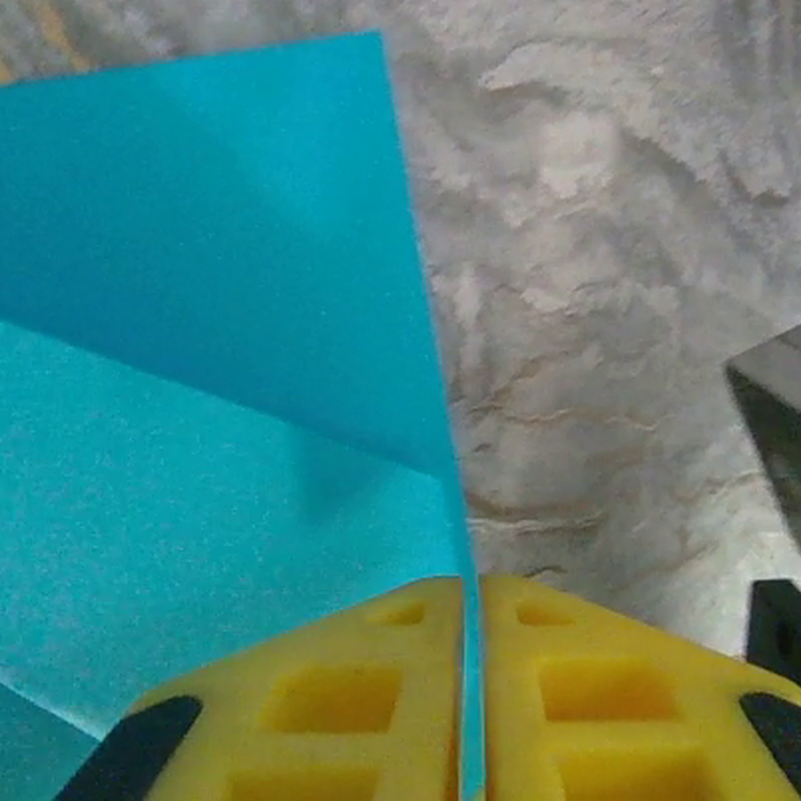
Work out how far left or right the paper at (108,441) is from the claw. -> Estimate: 3.8 cm to the left.
